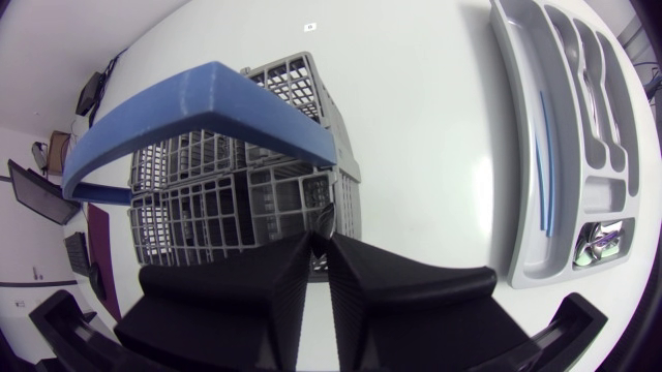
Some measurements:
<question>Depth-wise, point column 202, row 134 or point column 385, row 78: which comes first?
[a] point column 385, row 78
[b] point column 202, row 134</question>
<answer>b</answer>
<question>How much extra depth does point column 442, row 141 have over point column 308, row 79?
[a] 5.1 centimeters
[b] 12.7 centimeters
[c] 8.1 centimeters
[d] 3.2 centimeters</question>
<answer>c</answer>
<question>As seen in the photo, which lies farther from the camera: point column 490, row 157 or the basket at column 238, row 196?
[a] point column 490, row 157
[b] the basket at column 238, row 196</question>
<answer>a</answer>
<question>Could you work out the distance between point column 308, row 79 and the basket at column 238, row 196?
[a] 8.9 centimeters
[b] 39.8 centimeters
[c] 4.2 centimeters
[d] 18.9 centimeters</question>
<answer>a</answer>
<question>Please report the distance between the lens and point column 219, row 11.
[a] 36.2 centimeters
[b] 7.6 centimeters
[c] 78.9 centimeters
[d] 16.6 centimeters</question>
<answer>a</answer>
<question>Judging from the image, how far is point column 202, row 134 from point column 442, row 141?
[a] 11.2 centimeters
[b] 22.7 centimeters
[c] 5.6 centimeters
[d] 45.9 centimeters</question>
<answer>b</answer>
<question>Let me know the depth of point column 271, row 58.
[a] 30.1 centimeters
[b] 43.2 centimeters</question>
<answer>a</answer>
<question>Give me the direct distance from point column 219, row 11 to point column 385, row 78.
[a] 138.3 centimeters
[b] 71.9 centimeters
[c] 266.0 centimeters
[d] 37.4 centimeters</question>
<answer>d</answer>
